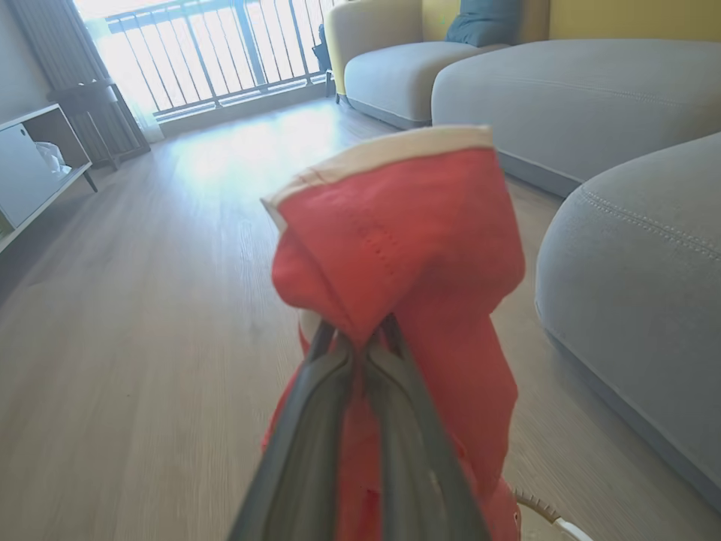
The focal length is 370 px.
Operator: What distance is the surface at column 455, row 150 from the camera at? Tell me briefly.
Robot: Around 10.7 centimetres.
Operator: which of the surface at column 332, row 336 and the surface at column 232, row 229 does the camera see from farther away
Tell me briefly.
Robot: The surface at column 232, row 229 is the more distant one.
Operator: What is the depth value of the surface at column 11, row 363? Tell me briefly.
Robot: Depth: 97.9 centimetres.
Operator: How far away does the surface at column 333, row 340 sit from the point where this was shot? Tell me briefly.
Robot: Maybe 9.0 centimetres.
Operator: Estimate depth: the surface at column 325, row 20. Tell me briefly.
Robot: 240.8 centimetres.
